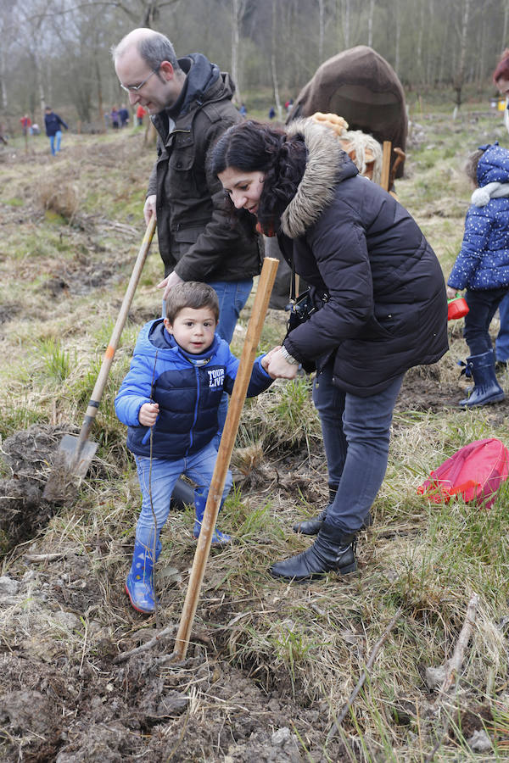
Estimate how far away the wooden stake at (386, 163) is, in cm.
445.3
